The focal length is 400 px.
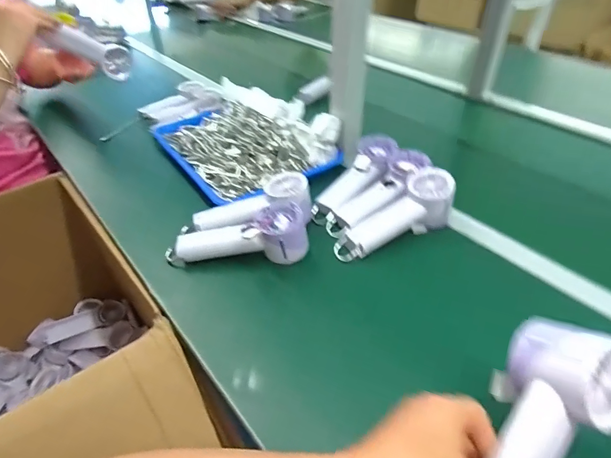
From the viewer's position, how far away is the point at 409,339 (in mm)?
561

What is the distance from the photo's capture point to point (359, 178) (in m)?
0.65

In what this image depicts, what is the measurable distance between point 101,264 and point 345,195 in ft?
2.25

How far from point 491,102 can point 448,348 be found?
0.68m

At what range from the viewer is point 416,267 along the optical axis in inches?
23.13

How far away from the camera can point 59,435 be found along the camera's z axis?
0.47 m

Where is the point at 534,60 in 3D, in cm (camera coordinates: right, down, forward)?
(90.0, -66.4, 160.4)

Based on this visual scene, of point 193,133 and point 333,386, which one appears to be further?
point 193,133

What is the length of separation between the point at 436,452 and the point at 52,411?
1.387ft

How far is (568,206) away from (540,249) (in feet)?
0.42

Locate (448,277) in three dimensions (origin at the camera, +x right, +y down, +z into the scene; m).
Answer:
(0.201, 0.068, 0.572)

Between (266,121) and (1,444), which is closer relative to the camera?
(1,444)

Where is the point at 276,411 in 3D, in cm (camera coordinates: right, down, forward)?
(-3.8, 24.1, 53.4)

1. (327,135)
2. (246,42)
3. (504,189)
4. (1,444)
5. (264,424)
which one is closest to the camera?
(1,444)

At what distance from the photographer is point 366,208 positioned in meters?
0.61

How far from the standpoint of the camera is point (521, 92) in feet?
5.50

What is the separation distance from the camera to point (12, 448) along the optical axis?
1.429 ft

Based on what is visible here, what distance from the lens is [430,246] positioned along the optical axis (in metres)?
0.59

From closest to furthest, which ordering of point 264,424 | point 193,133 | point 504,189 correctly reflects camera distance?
point 264,424 → point 193,133 → point 504,189

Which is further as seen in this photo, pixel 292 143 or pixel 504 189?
pixel 504 189

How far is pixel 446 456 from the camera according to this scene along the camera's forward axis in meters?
0.27

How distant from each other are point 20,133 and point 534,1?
1409 millimetres

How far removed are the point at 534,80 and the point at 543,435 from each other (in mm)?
1725
